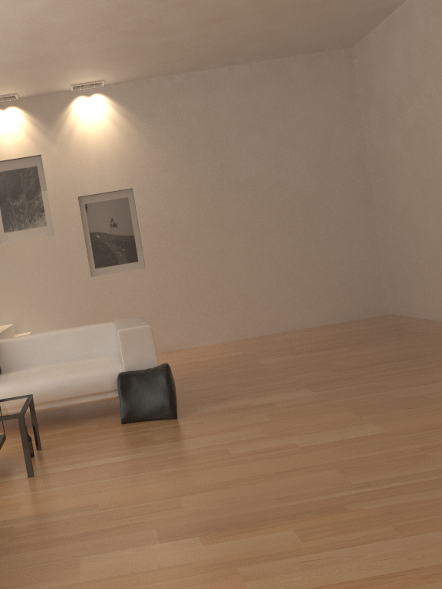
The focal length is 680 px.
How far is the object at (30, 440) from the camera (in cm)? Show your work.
Endpoints: (26, 427), (32, 457)
Physical span ~ 22.6 cm
Apparent span = sqrt((32 - 26)**2 + (457 - 427)**2) = 31 px
Distance = focal length * physical span / apparent span = 680 * 22.6 / 31 = 495.7 cm
